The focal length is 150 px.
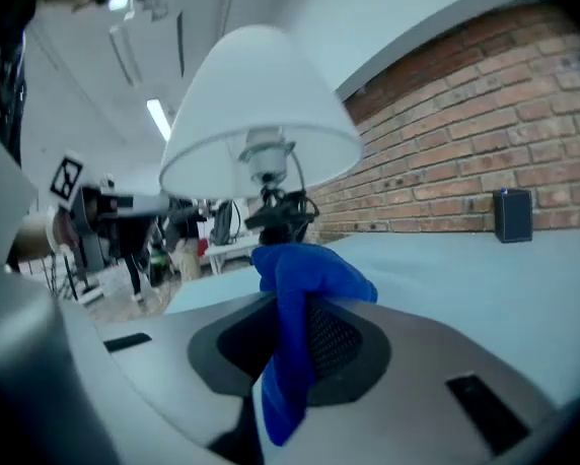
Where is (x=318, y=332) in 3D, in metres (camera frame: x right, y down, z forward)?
(0.018, 0.065, 0.090)

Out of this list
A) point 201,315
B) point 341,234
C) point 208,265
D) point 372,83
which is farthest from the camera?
point 208,265

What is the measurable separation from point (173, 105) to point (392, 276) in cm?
361.9

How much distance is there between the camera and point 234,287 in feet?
1.375

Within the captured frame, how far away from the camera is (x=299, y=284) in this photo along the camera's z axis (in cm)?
9.6

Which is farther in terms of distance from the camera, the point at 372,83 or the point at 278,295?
the point at 372,83

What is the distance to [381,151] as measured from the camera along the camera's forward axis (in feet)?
1.850

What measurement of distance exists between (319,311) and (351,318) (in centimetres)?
2.3

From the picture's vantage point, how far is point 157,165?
3.044 metres

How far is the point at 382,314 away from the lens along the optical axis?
0.225 ft

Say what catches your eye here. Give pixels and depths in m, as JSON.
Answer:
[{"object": "blue cloth", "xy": [306, 273], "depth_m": 0.098}]

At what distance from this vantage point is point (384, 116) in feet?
1.599

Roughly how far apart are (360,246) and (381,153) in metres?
0.422

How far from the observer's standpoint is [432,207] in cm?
43.3

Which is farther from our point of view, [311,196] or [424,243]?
[311,196]

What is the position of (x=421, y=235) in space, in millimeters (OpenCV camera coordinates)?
(497, 20, 477)

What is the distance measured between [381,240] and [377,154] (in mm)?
385

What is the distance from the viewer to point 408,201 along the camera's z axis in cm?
51.7
